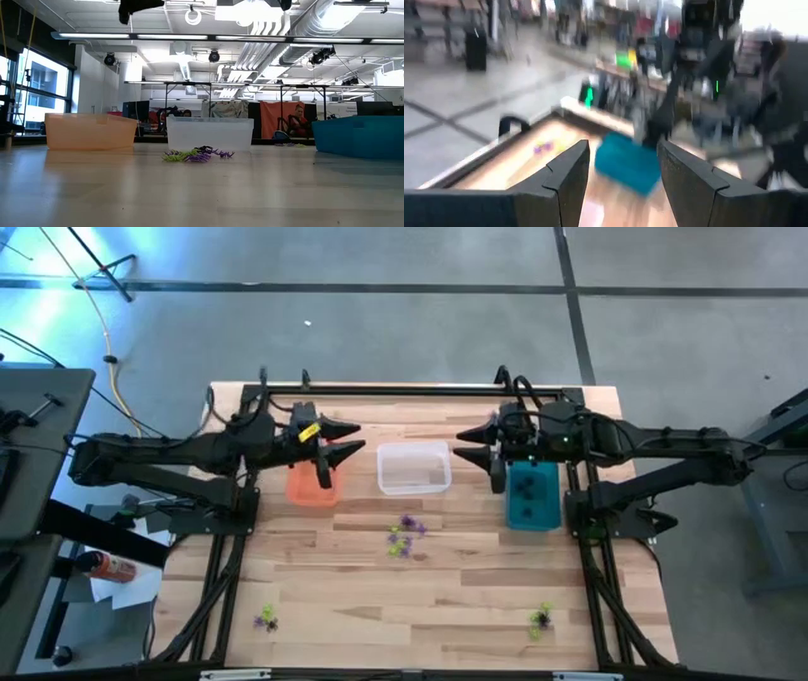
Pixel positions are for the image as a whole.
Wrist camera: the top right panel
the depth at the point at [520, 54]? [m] 4.30m
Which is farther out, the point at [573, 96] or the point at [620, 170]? The point at [573, 96]
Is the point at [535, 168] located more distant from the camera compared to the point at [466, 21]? Nope
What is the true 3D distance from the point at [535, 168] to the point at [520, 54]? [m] 4.35m
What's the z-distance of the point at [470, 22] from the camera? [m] 3.35m
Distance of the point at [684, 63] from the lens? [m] 0.32m
